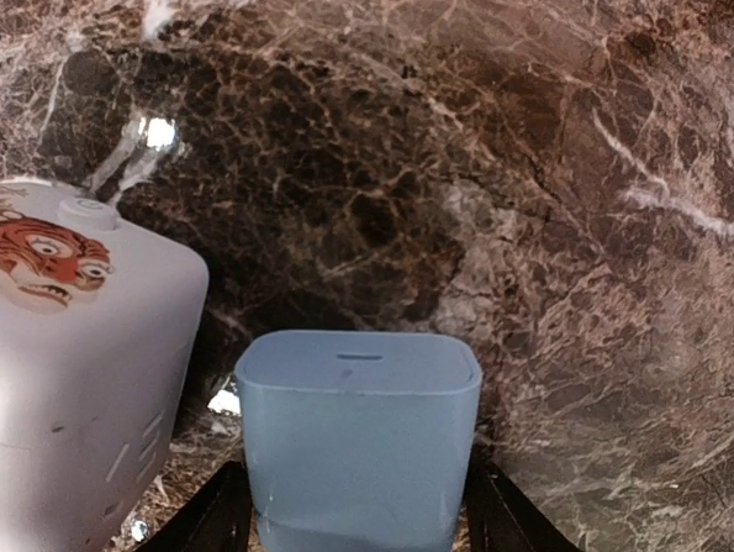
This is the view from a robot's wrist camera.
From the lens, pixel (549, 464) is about 9.5cm away.
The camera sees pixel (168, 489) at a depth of 10.0cm.
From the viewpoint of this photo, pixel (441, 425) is 6.8cm away.
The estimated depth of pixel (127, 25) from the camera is 7.6cm.
